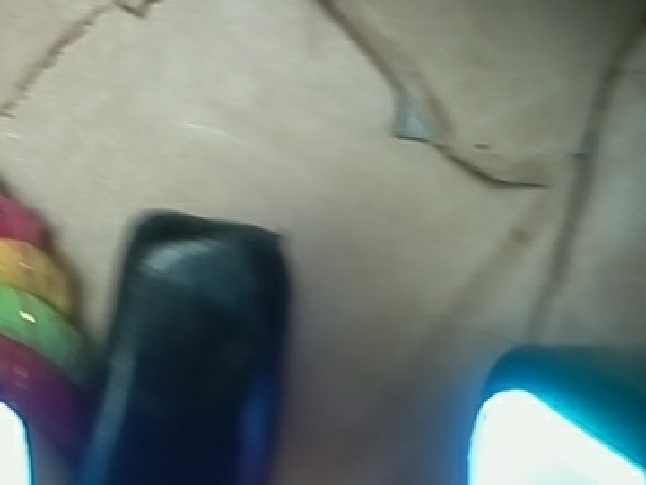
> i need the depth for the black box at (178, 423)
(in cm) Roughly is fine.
8 centimetres.
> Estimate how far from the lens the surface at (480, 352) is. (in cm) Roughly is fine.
12 centimetres.
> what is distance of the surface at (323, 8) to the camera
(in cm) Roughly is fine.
12 centimetres.
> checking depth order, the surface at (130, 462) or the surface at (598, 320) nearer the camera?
The surface at (130, 462).
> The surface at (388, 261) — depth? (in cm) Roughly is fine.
12 centimetres.
